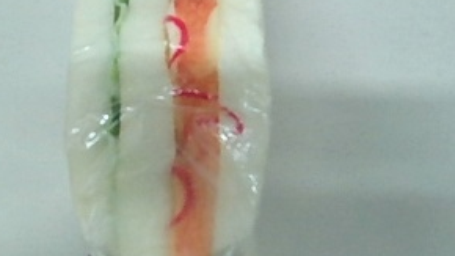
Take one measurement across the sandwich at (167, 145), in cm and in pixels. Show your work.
True size ~ 4.8 cm
Endpoints: (66, 145), (267, 145)
Apparent size = 267 - 66 = 201 px
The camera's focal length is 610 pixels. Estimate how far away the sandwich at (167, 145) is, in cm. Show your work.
Depth = focal length * true size / apparent size = 610 * 4.8 / 201 = 14.6 cm
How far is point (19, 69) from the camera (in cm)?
27.1
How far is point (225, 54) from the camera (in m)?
0.16
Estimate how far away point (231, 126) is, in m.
0.14
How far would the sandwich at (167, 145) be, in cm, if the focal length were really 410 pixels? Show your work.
Depth = focal length * true size / apparent size = 410 * 4.8 / 201 = 9.8 cm
